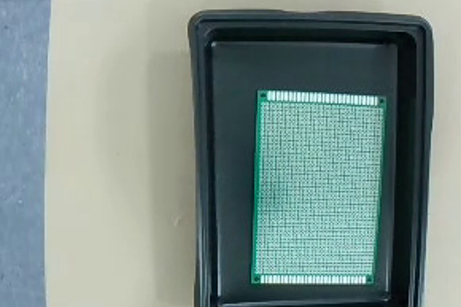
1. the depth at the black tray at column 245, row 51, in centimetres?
32.7 centimetres from the camera.
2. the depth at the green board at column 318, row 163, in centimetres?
34.5 centimetres from the camera.
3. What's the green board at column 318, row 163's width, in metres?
About 0.079 metres, judging by the image.
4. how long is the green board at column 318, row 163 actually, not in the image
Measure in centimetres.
It's about 11.9 centimetres long.
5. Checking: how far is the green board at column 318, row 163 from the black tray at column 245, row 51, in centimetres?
8.1 centimetres or so.
